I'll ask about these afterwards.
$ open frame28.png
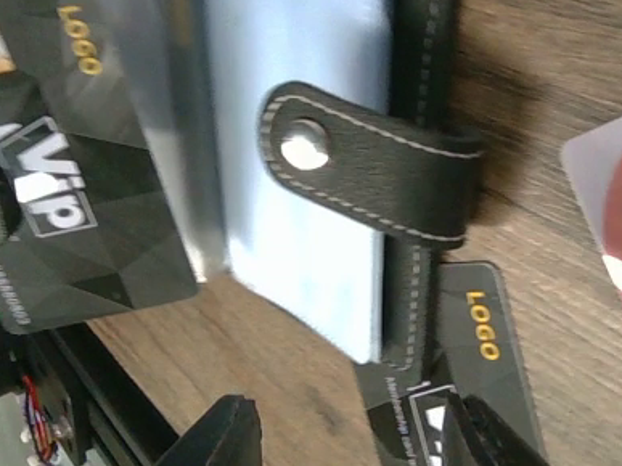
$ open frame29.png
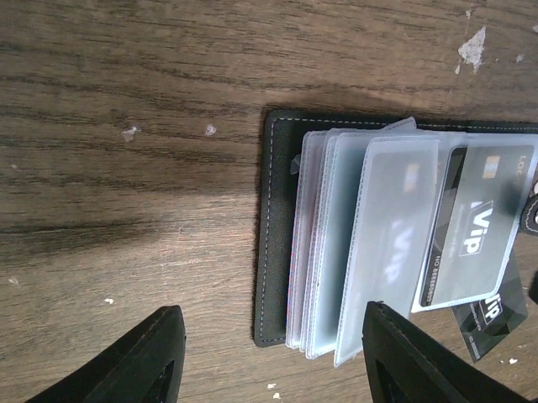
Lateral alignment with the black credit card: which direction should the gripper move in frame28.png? left
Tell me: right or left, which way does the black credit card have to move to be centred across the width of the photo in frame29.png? left
